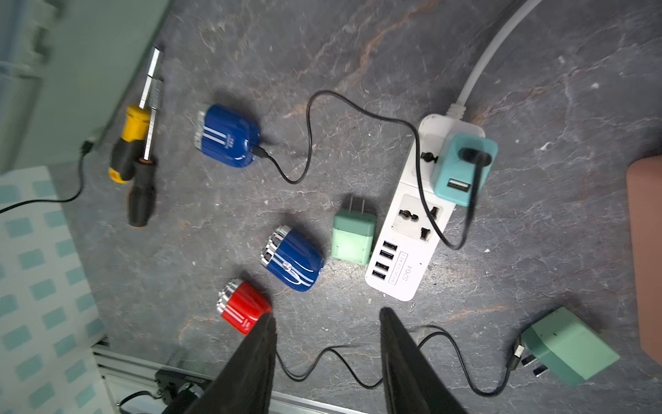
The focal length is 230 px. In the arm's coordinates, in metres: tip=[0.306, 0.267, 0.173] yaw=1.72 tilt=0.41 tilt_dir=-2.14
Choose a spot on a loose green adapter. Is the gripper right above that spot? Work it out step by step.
Loose green adapter: pixel (352, 233)
Going straight down, the gripper lands at: (372, 228)
Gap right in the image ≈ -0.018 m
Gap up in the image ≈ -0.007 m
Image right, in the arm's axes = (cos(yaw), sin(yaw)) = (cos(1.72), sin(1.72)) = (-0.149, 0.989)
Image up, in the arm's axes = (-sin(yaw), cos(yaw)) = (-0.989, -0.149)
Move = gap right * image right + gap up * image up = -0.018 * (-0.149, 0.989) + (-0.007) * (-0.989, -0.149) = (0.010, -0.017) m
Target = tip + move = (0.306, 0.267) + (0.010, -0.017) = (0.316, 0.250) m
Length of the move = sqrt(0.010^2 + (-0.017)^2) = 0.01972 m
Lined up (within 0.02 m)? 0.01972 < 0.02, so yes
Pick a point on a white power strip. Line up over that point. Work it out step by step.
White power strip: pixel (412, 229)
Going straight down, the gripper lands at: (372, 228)
Gap right in the image ≈ 0.037 m
Gap up in the image ≈ 0.003 m
Image right, in the arm's axes = (cos(yaw), sin(yaw)) = (cos(1.72), sin(1.72)) = (-0.149, 0.989)
Image up, in the arm's axes = (-sin(yaw), cos(yaw)) = (-0.989, -0.149)
Move = gap right * image right + gap up * image up = 0.037 * (-0.149, 0.989) + 0.003 * (-0.989, -0.149) = (-0.008, 0.036) m
Target = tip + move = (0.306, 0.267) + (-0.008, 0.036) = (0.298, 0.303) m
Length of the move = sqrt((-0.008)^2 + 0.036^2) = 0.037 m
Lined up to begin with (within 0.02 m)? 0.037 >= 0.02, so no
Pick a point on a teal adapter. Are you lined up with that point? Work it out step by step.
Teal adapter: pixel (465, 168)
Going straight down, the gripper lands at: (372, 228)
Gap right in the image ≈ 0.063 m
Gap up in the image ≈ 0.058 m
Image right, in the arm's axes = (cos(yaw), sin(yaw)) = (cos(1.72), sin(1.72)) = (-0.149, 0.989)
Image up, in the arm's axes = (-sin(yaw), cos(yaw)) = (-0.989, -0.149)
Move = gap right * image right + gap up * image up = 0.063 * (-0.149, 0.989) + 0.058 * (-0.989, -0.149) = (-0.067, 0.054) m
Target = tip + move = (0.306, 0.267) + (-0.067, 0.054) = (0.239, 0.321) m
Length of the move = sqrt((-0.067)^2 + 0.054^2) = 0.086 m
Lined up (within 0.02 m)? 0.086 >= 0.02, so no
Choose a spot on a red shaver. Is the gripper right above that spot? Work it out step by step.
Red shaver: pixel (243, 306)
Going straight down, the gripper lands at: (372, 228)
Gap right in the image ≈ -0.159 m
Gap up in the image ≈ -0.115 m
Image right, in the arm's axes = (cos(yaw), sin(yaw)) = (cos(1.72), sin(1.72)) = (-0.149, 0.989)
Image up, in the arm's axes = (-sin(yaw), cos(yaw)) = (-0.989, -0.149)
Move = gap right * image right + gap up * image up = -0.159 * (-0.149, 0.989) + (-0.115) * (-0.989, -0.149) = (0.137, -0.140) m
Target = tip + move = (0.306, 0.267) + (0.137, -0.140) = (0.443, 0.127) m
Length of the move = sqrt(0.137^2 + (-0.140)^2) = 0.196 m
Lined up (within 0.02 m)? 0.196 >= 0.02, so no
